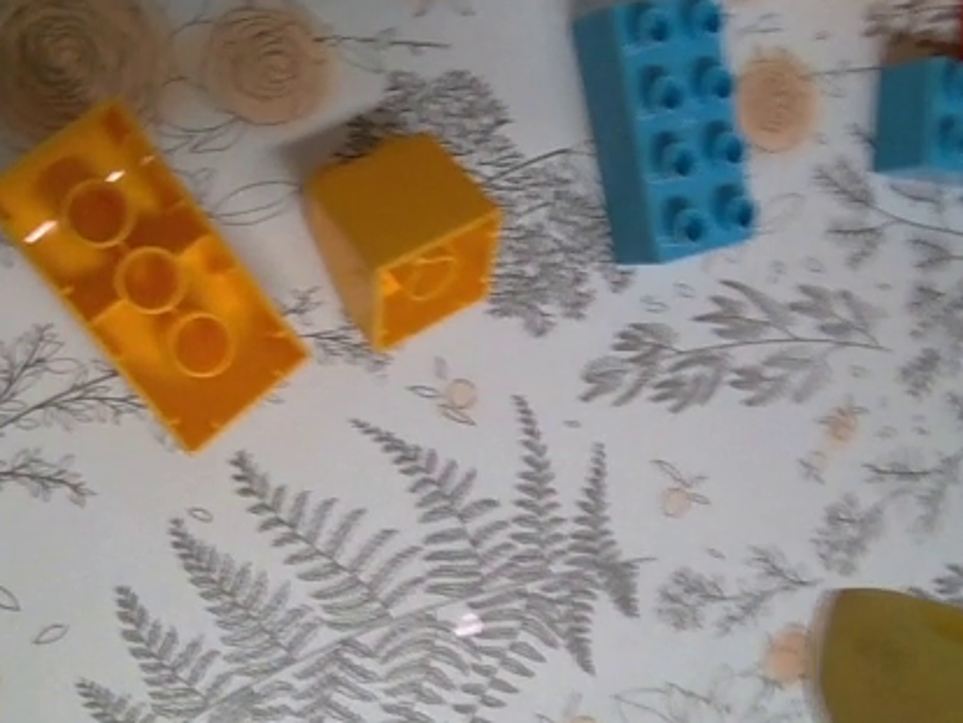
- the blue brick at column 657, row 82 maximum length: 62 mm
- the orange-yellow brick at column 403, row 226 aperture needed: 36 mm
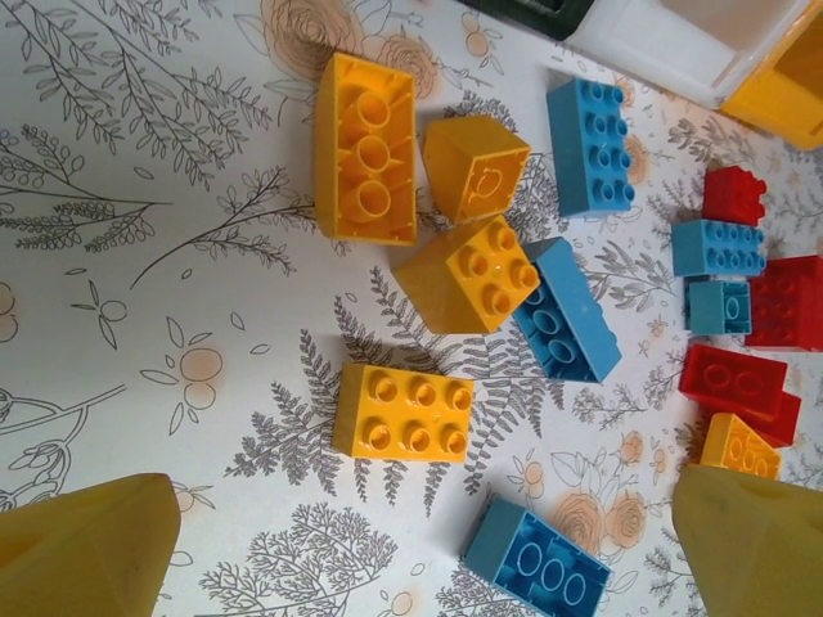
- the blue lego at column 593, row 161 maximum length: 65 mm
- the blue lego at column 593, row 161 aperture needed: 36 mm
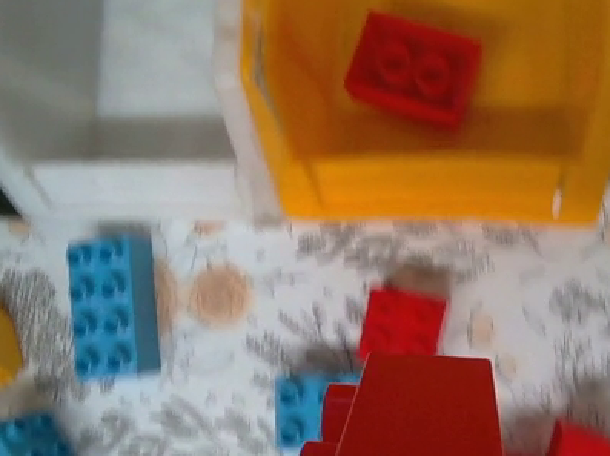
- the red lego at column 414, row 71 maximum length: 49 mm
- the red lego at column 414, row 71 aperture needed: 34 mm
